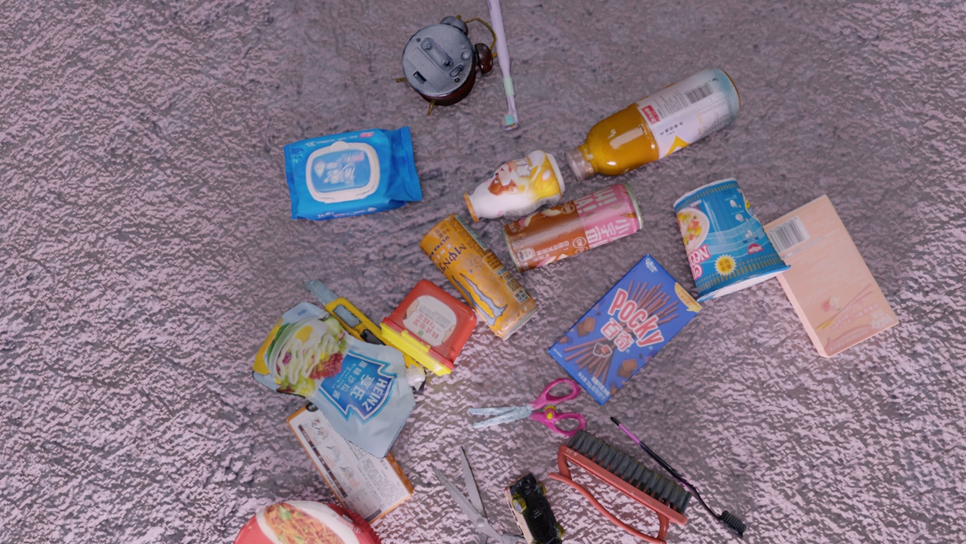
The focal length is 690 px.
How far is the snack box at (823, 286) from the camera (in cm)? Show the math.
Opposite edges: (791, 211), (861, 341)
Real span parallel to the image plane ~ 16.1 cm
Span in pixels = sqrt((861 - 791)**2 + (341 - 211)**2) = 148 px
Depth = focal length * real span / span in pixels = 690 * 16.1 / 148 = 75.1 cm
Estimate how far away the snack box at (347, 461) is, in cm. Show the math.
Opposite edges: (308, 403), (385, 514)
Real span parallel to the image plane ~ 15.4 cm
Span in pixels = sqrt((385 - 308)**2 + (514 - 403)**2) = 135 px
Depth = focal length * real span / span in pixels = 690 * 15.4 / 135 = 78.7 cm
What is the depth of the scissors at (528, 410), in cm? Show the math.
Opposite edges: (472, 427), (581, 391)
Real span parallel to the image plane ~ 12.8 cm
Span in pixels = sqrt((581 - 472)**2 + (427 - 391)**2) = 115 px
Depth = focal length * real span / span in pixels = 690 * 12.8 / 115 = 76.8 cm
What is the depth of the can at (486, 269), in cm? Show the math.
Opposite edges: (435, 225), (521, 326)
Real span parallel to the image plane ~ 14.8 cm
Span in pixels = sqrt((521 - 435)**2 + (326 - 225)**2) = 133 px
Depth = focal length * real span / span in pixels = 690 * 14.8 / 133 = 76.8 cm
